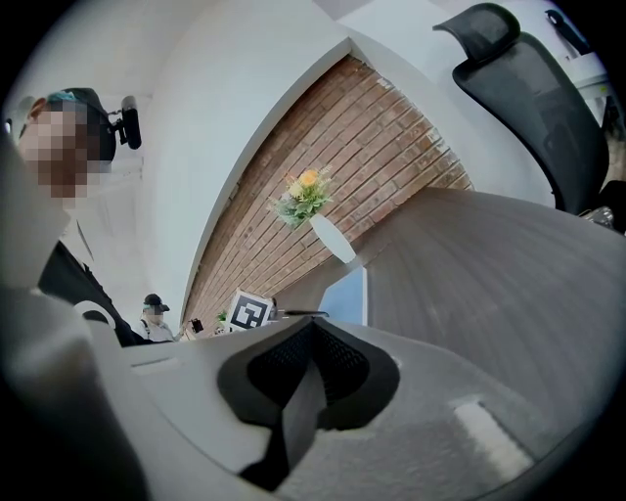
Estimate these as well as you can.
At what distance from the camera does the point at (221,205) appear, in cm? 80.1 centimetres
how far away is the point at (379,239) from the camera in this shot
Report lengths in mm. 484 millimetres
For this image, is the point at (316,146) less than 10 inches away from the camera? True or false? False
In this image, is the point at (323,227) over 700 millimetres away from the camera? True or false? False
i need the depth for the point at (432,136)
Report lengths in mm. 421 millimetres
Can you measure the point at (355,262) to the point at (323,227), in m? 0.164 metres
